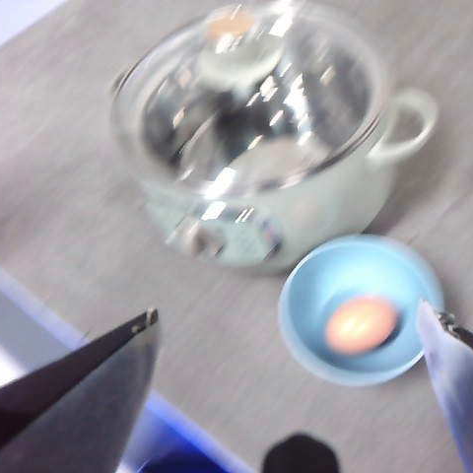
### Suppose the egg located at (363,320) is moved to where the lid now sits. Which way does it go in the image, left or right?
left

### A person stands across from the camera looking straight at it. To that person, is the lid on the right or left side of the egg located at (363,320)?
right

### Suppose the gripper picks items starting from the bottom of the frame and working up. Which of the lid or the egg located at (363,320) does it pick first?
the egg

